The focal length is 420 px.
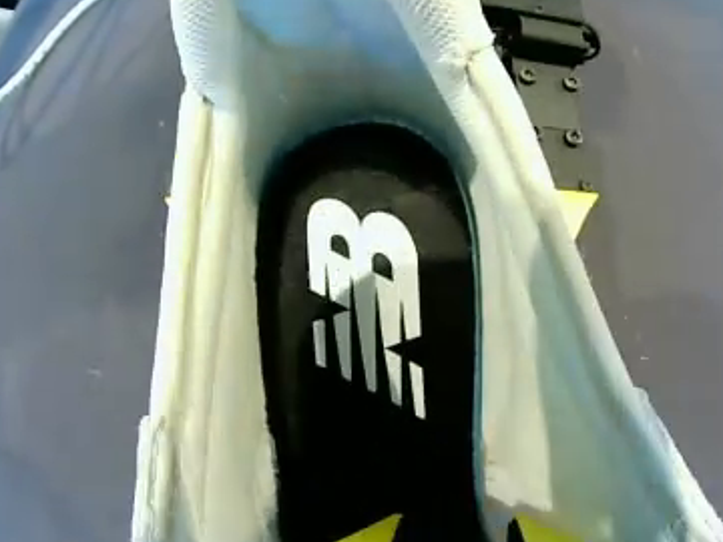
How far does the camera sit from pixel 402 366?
0.352 feet

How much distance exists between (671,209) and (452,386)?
121mm

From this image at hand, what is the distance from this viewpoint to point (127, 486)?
6.17 inches

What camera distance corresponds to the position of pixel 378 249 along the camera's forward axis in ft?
0.362

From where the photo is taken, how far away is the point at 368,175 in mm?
112

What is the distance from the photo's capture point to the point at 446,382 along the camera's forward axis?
105 millimetres

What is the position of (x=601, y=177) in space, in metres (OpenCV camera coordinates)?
(0.090, -0.041, 0.145)

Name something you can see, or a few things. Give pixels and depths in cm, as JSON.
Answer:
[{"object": "insole", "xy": [360, 334], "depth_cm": 11.0}]

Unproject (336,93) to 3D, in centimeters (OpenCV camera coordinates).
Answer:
(-0.8, -4.3, 9.6)

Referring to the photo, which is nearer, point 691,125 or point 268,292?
point 268,292

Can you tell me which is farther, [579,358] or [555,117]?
[555,117]

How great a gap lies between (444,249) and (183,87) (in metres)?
0.164

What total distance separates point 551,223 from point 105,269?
0.189 m

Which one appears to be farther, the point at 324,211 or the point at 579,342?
the point at 324,211

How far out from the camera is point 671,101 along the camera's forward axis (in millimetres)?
146

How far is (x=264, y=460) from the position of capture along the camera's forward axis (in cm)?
10.1

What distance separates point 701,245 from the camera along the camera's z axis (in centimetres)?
13.3

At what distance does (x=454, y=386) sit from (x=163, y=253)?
0.134 meters
